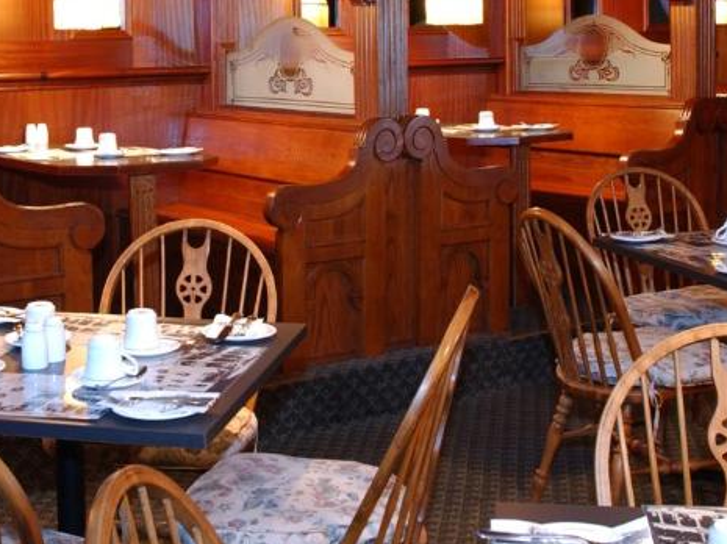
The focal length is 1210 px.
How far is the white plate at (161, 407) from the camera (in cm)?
226.8
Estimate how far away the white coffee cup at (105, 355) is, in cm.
247.1
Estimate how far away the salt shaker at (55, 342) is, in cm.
264.3
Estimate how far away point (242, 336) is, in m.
2.826
